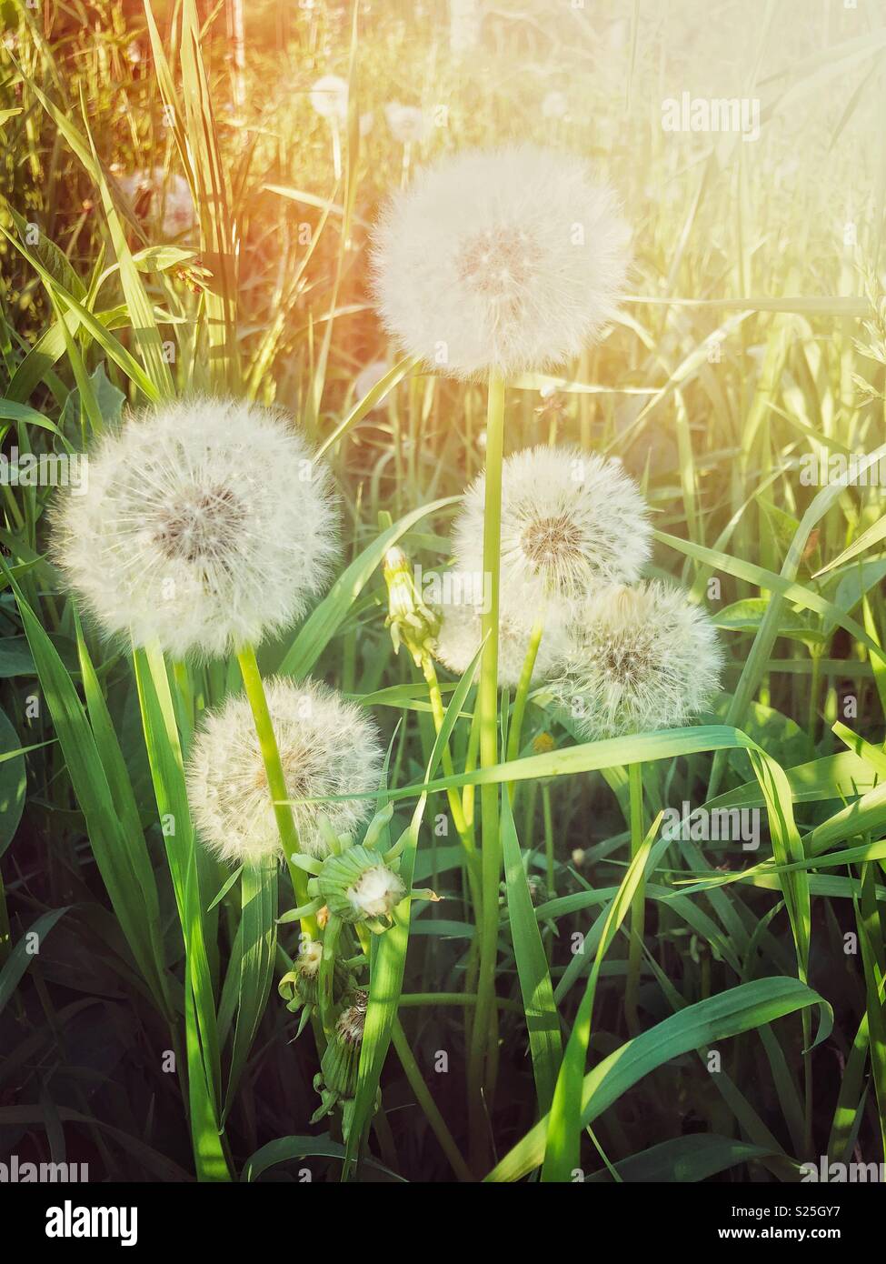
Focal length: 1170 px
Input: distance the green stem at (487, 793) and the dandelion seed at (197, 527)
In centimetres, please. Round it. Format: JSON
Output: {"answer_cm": 8}
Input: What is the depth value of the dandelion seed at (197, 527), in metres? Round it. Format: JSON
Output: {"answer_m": 0.19}
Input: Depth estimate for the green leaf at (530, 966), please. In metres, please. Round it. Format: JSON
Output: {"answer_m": 0.23}
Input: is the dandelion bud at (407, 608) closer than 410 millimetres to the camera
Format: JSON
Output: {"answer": true}
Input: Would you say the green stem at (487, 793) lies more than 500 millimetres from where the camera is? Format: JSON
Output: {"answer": false}
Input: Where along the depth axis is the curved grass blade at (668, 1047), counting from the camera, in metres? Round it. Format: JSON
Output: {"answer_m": 0.22}
